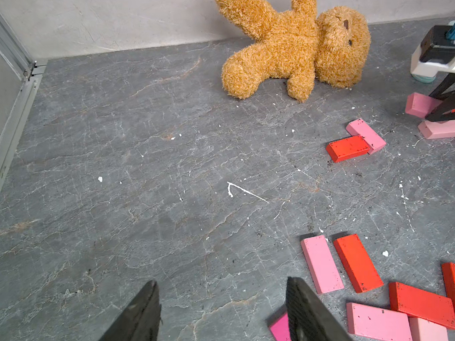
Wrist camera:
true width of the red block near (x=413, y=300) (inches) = 1.1
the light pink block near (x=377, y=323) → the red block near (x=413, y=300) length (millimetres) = 50
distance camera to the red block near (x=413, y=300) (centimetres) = 24.8
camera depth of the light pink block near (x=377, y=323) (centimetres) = 23.8
